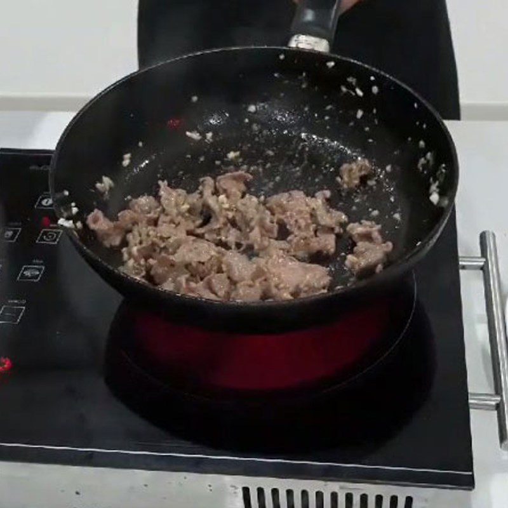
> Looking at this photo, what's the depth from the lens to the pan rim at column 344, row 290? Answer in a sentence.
It's 30.9in away.
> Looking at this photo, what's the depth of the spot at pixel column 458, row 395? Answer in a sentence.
It's 33.8in away.
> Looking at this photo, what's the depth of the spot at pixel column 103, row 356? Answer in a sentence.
It's 35.6in away.
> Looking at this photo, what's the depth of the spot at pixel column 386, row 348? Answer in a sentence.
It's 35.1in away.
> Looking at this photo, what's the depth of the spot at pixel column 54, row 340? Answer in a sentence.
It's 36.2in away.
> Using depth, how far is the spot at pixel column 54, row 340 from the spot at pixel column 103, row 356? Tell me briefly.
Roughly 1.7in.
